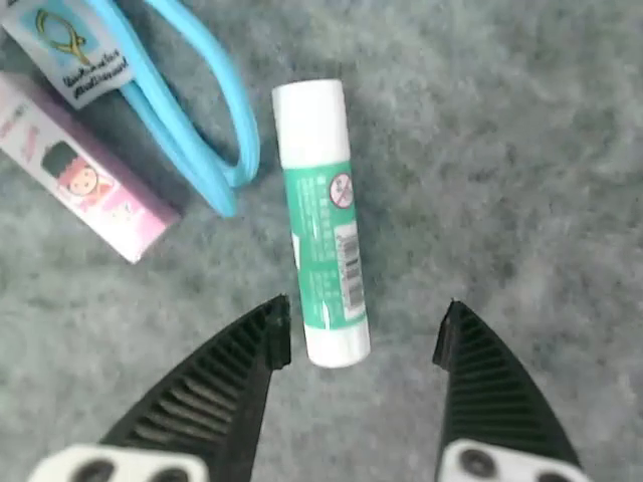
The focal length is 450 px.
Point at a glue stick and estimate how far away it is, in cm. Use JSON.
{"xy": [324, 242], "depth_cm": 13.4}
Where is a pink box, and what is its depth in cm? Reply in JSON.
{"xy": [85, 185], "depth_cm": 13.2}
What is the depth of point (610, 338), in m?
0.154
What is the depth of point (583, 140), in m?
0.142
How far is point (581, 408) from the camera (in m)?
0.159
